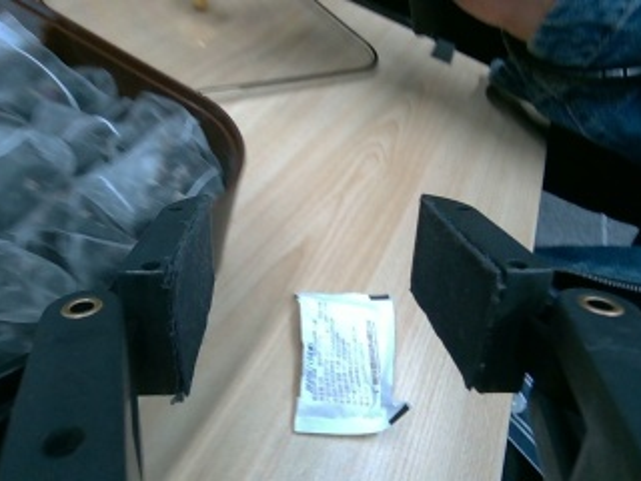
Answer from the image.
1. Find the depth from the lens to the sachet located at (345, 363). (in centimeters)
19.2 centimeters
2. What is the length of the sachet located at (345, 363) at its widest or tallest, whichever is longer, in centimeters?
6.6 centimeters
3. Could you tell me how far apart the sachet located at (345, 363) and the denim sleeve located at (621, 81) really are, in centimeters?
28.8 centimeters
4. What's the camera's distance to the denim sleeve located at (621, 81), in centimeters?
30.1 centimeters
